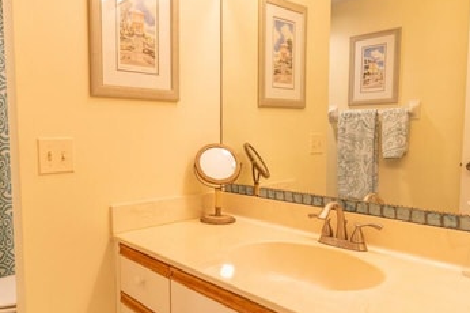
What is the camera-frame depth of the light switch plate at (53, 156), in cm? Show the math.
Edges: (37, 156), (74, 156)
True span parallel to the image plane: about 12.1 cm
Span in pixels = 74 - 37 = 37 px
Focal length: about 380 px
Distance = focal length * true span / span in pixels = 380 * 12.1 / 37 = 124.3 cm
